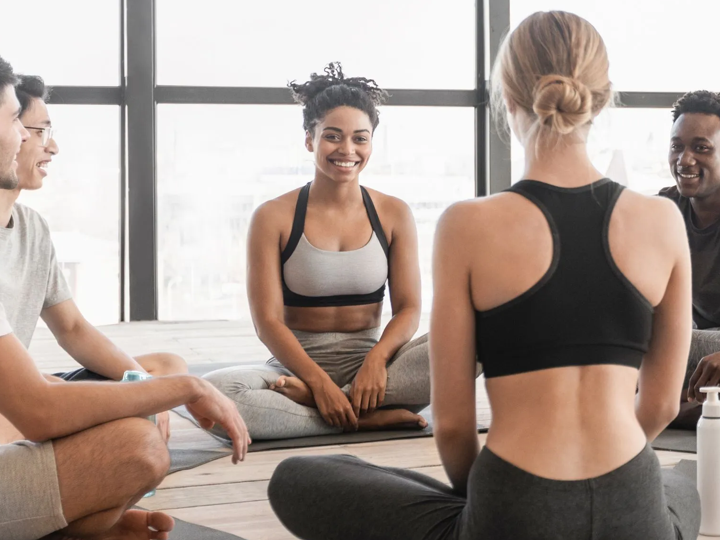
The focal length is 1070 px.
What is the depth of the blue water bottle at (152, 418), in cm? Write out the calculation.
Edges: (136, 370), (146, 497)
Physical span ≈ 23.6 cm
Span in the image = √((146 - 136)² + (497 - 370)²) = 127 px
Depth = focal length × physical span / span in the image = 1070 × 23.6 / 127 = 198.8 cm
